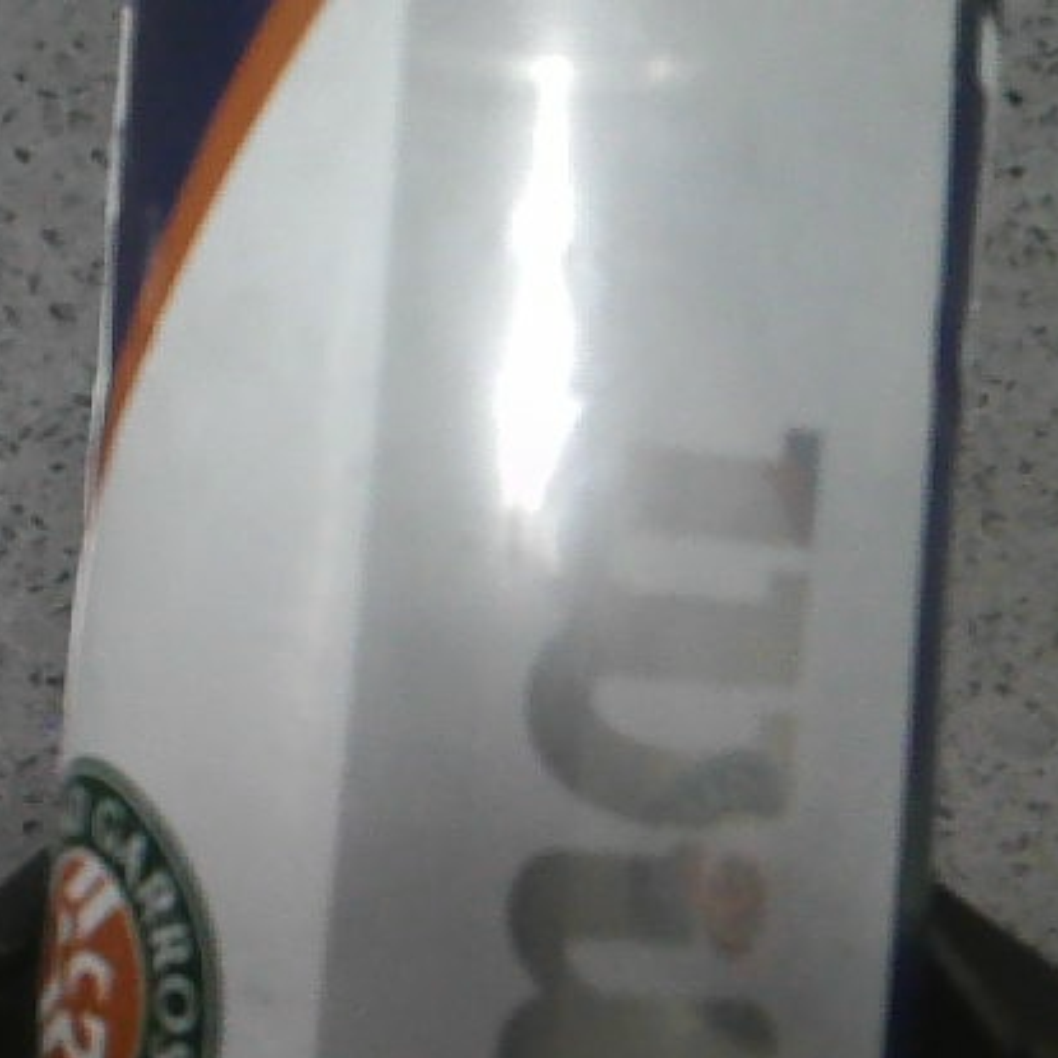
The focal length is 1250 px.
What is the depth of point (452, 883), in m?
0.079
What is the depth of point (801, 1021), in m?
0.085
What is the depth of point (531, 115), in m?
0.079
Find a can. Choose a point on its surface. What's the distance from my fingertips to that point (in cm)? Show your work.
Where the fingertips would meet: pixel (455, 926), depth ≈ 11.7 cm
Can: pixel (531, 638), depth ≈ 7.9 cm
Forward = object depth − fingertip depth = 7.9 − 11.7 = -3.8 cm
Right of the fingertips ≈ 0.4 cm
Down from the fingertips ≈ -2.8 cm
Total distance = √(forward² + right² + down²) = √((-3.8)² + 0.4² + (-2.8)²) = 4.7 cm
